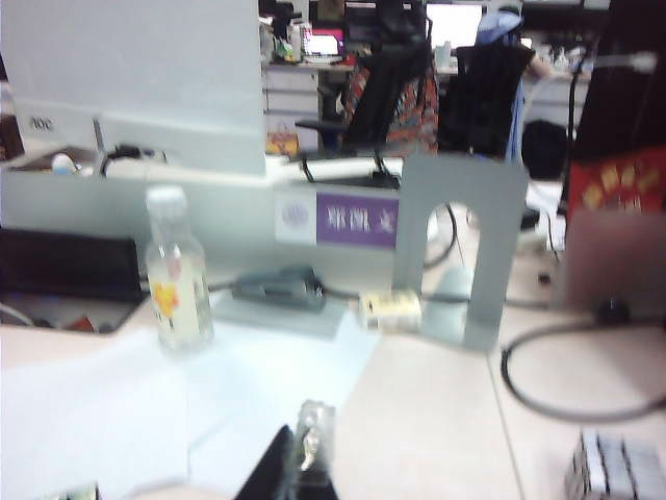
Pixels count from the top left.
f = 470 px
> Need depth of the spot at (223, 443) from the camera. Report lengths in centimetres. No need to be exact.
46 cm
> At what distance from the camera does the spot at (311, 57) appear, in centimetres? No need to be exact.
467 cm
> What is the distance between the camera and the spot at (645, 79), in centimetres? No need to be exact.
70 cm
